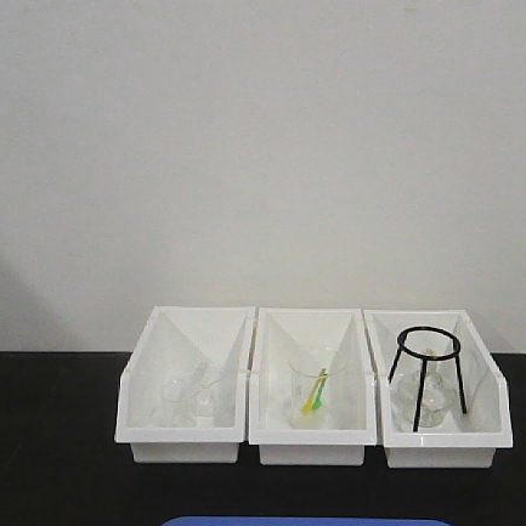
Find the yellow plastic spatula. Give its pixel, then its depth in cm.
(307, 406), 83.3 cm
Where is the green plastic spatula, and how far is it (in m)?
(318, 401), 0.837 m
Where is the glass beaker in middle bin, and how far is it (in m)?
(315, 400), 0.819 m
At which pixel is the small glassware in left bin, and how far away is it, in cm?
(191, 401), 82.8 cm
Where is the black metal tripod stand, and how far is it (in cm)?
(401, 349), 90.2 cm
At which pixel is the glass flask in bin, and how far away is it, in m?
(434, 411), 0.831 m
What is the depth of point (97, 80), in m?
0.831
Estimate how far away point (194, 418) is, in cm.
83.3
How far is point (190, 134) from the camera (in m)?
0.854
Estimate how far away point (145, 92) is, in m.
0.835
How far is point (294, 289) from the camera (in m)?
0.956
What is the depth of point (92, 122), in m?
0.853
